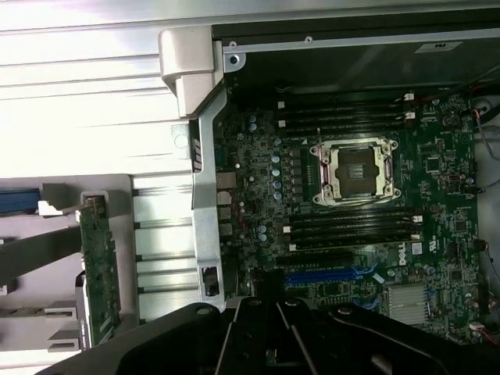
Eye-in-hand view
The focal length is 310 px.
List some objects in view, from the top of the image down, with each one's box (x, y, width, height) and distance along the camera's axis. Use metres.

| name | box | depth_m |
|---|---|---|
| open metal computer case | [159, 9, 341, 332] | 0.349 |
| black RAM slot | [279, 93, 135, 17] | 0.342 |
| green circuit board | [214, 95, 266, 248] | 0.351 |
| black RAM slot | [277, 102, 131, 16] | 0.347 |
| black RAM slot | [281, 112, 124, 14] | 0.348 |
| black RAM slot | [285, 114, 120, 16] | 0.348 |
| black RAM slot | [280, 122, 125, 16] | 0.348 |
| silver CPU socket | [309, 138, 92, 68] | 0.350 |
| blue plastic part | [215, 148, 10, 19] | 0.343 |
| green circuit board | [80, 196, 40, 150] | 0.310 |
| black RAM slot | [289, 207, 132, 16] | 0.352 |
| black RAM slot | [291, 218, 121, 13] | 0.351 |
| black RAM slot | [291, 222, 129, 16] | 0.352 |
| black RAM slot | [290, 227, 130, 17] | 0.347 |
| black RAM slot | [294, 234, 121, 17] | 0.352 |
| blue PCIe slot | [286, 264, 91, 22] | 0.352 |

